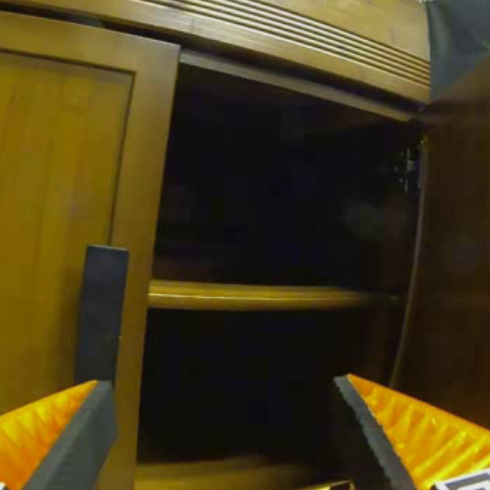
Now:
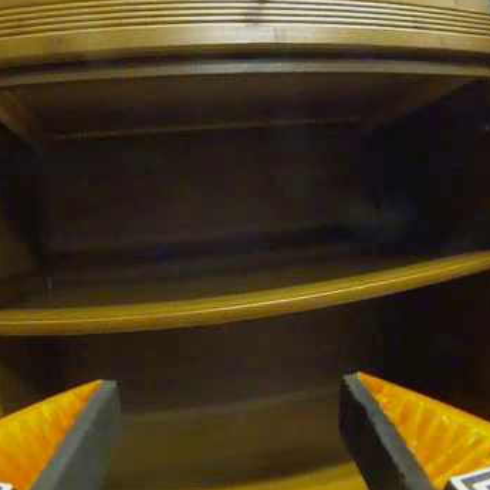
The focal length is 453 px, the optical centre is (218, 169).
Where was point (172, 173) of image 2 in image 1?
hidden
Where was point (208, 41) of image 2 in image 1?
[118, 15]
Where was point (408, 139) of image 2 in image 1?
[306, 159]
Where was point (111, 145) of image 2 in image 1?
hidden
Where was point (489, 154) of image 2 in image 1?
[382, 196]
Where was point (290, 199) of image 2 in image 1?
[172, 191]
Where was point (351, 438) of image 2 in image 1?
on the gripper
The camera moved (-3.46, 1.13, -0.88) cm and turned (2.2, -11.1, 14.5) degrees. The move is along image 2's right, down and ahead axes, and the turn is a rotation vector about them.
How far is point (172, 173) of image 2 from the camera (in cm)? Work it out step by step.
Same point in image 1: hidden, so can't triangulate
Depth by eye: about 68.9 cm
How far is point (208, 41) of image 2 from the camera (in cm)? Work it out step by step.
Same point in image 1: (118, 15)
Lens distortion: too large to triangulate
Depth by eye: about 35.5 cm
